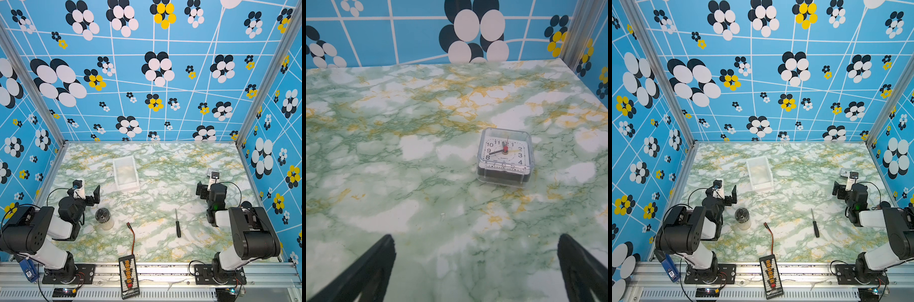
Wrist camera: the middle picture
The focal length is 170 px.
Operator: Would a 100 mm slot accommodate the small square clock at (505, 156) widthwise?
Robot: yes
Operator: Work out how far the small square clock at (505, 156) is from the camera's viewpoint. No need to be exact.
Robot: 19 cm
